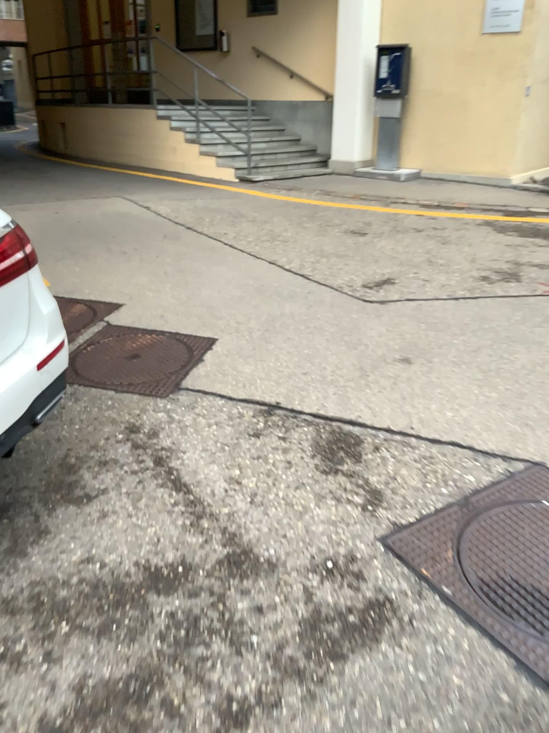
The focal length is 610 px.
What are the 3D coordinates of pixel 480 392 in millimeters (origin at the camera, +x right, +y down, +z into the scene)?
(1000, 163, 2947)

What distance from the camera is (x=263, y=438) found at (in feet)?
8.44

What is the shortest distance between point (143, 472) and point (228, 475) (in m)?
0.33

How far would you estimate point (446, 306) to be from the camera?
4.07m

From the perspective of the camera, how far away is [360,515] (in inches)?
83.7

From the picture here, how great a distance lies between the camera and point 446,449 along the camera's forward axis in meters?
2.50

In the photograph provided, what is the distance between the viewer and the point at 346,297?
4180 mm

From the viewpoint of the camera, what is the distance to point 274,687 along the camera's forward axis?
4.99 ft

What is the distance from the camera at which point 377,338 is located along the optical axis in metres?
3.55

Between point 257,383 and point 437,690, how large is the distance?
1.70m

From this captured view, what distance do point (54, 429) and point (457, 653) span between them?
1.79m

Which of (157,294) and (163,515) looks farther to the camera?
(157,294)

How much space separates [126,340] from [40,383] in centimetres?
147

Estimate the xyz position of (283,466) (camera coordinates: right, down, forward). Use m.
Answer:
(0.04, 0.42, 2.39)

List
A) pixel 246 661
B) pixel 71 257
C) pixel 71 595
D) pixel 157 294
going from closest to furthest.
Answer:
pixel 246 661 < pixel 71 595 < pixel 157 294 < pixel 71 257

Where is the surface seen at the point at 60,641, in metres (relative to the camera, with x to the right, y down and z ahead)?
(-0.57, 0.75, 1.63)

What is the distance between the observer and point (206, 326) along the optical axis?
364 centimetres

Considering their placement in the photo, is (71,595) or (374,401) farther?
(374,401)

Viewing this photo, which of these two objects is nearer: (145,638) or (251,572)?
(145,638)

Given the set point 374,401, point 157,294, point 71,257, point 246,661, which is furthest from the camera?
point 71,257

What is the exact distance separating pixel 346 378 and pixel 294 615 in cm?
151

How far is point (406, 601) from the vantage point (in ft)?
5.82

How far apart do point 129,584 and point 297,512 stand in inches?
24.3
